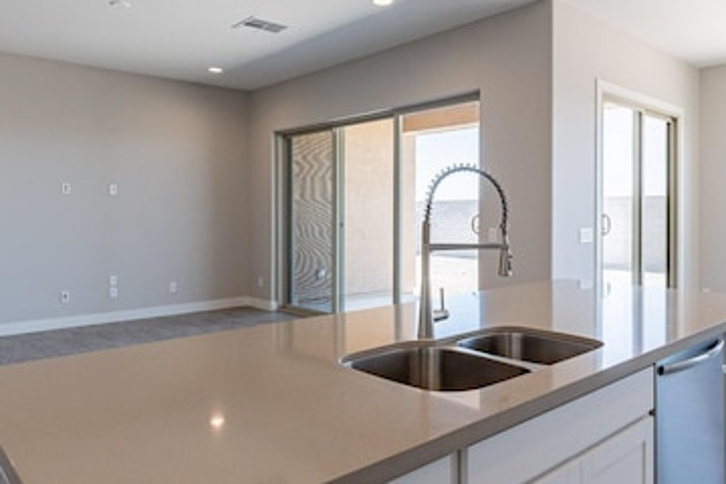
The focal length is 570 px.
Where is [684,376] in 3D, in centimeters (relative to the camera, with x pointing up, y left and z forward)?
(-42, -100, 171)

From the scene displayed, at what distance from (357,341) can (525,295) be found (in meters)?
1.11

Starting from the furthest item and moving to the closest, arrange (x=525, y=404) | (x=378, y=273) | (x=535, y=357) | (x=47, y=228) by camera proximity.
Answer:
(x=378, y=273), (x=47, y=228), (x=535, y=357), (x=525, y=404)

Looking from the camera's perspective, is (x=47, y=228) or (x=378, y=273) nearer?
(x=47, y=228)

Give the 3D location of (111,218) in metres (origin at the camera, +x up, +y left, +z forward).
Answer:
(0.27, 2.81, 6.78)

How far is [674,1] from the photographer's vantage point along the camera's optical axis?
4.11 m

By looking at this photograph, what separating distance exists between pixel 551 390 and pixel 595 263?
3.78 meters

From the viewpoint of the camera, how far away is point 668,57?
18.3ft

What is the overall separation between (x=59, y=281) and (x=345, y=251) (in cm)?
311

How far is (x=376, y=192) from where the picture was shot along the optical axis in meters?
7.57

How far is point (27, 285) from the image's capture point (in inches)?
248

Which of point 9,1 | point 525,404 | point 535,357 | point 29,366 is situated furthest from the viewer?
point 9,1

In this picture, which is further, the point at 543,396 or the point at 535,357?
the point at 535,357

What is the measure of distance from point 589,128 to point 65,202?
5.43 meters

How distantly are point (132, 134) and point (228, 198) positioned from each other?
1.40m

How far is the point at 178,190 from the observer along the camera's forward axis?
7260mm

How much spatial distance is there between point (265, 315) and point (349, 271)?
1.17 m

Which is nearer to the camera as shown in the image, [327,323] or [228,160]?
[327,323]

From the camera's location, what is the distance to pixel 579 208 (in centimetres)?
441

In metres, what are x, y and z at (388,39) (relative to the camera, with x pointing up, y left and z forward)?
(1.90, -0.25, 5.31)

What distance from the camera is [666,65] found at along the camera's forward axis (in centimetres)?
553

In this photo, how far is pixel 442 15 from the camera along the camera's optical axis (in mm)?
4600

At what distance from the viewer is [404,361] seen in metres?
1.64
